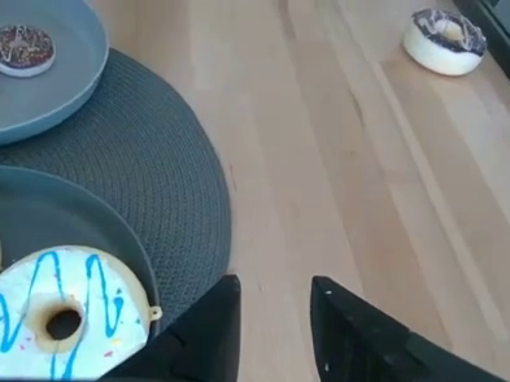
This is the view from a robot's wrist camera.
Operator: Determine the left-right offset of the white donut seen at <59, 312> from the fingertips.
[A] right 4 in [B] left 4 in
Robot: B
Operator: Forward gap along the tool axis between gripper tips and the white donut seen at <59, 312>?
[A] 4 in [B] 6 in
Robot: A
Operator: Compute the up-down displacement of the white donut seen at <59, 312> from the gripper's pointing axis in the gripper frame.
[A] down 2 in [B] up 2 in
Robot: A
